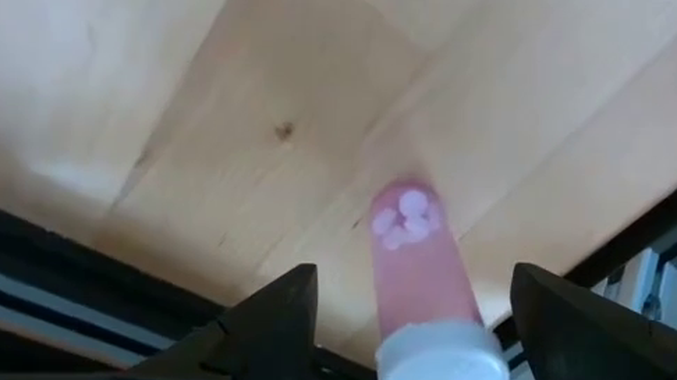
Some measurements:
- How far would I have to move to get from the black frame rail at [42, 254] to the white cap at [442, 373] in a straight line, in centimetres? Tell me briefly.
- Straight line: 12.4 centimeters.
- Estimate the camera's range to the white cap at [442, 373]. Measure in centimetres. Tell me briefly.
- The camera is 9.1 centimeters from the white cap at [442, 373].
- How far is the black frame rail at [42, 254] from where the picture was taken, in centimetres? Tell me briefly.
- 14.1 centimeters or so.
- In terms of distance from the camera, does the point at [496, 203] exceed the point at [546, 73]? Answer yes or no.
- Yes.
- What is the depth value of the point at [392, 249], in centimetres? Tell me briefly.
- Somewhere near 12.7 centimeters.
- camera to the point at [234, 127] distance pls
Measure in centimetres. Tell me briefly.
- Close to 13.3 centimeters.
